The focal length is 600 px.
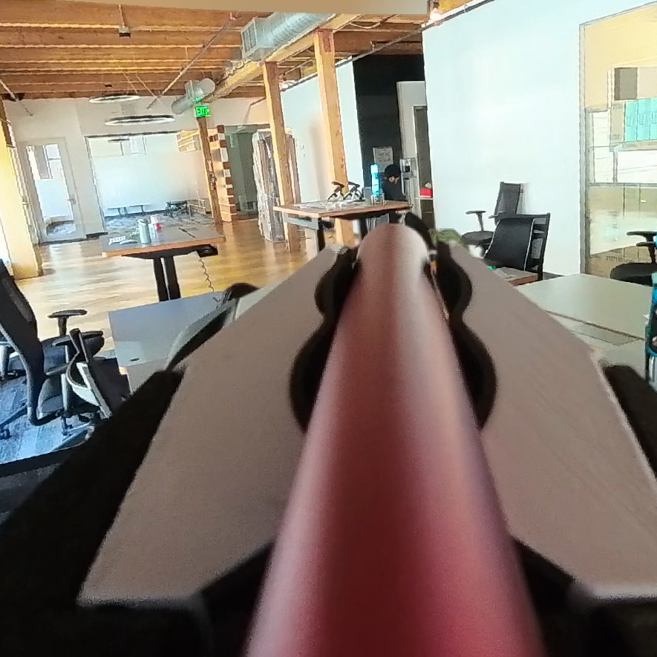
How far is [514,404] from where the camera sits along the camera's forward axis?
0.085 m

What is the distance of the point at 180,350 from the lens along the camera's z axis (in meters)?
0.300

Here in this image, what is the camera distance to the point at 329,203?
4.825 m

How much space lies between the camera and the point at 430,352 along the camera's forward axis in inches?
3.45
